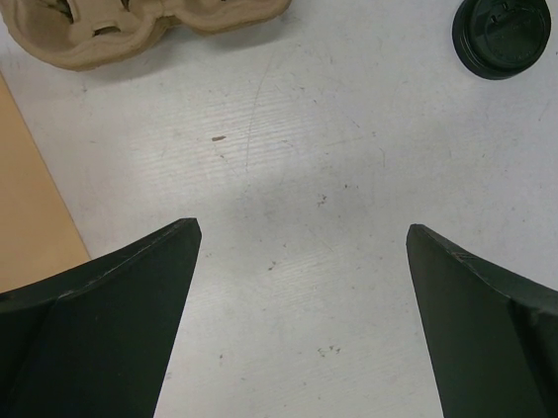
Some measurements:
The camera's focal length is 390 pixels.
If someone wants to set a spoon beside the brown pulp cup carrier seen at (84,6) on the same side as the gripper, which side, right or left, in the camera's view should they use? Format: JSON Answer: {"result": "right"}
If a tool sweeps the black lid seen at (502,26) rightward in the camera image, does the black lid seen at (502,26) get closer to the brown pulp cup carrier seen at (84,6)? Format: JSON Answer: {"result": "no"}
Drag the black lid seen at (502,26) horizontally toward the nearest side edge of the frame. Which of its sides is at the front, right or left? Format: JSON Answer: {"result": "right"}
